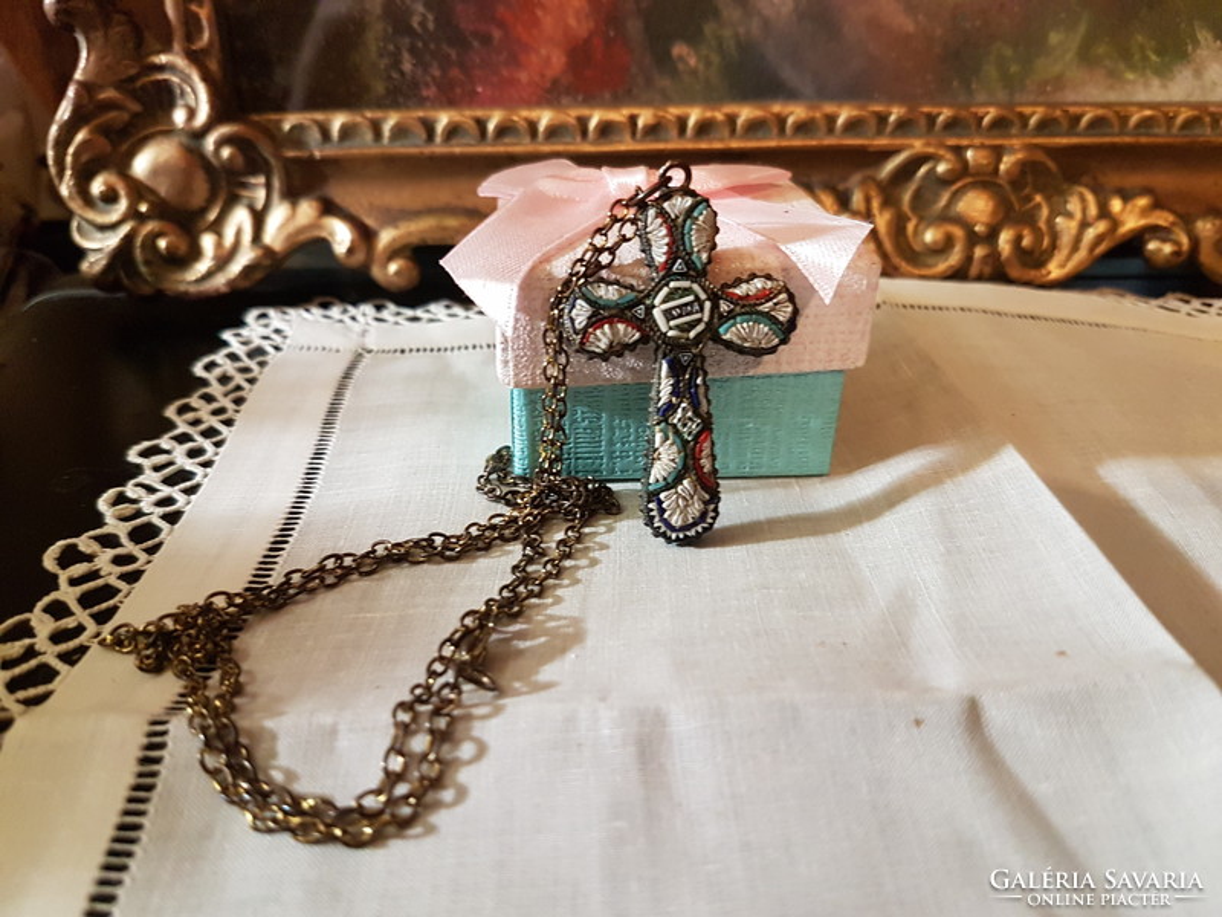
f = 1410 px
In the real world, the longest dimension of the turquoise box base is about 0.044m.
In the real world, the longest dimension of the micromosaic cross pendant at (678,347) is about 0.047m.
The distance from the camera to the turquoise box base is 0.191m.
To grasp the micromosaic cross pendant at (678,347), the gripper must open about 0.026m.
The width across the gift box works out to 0.057m.
Taking its longest dimension, the pink ribbon bow measures about 0.057m.
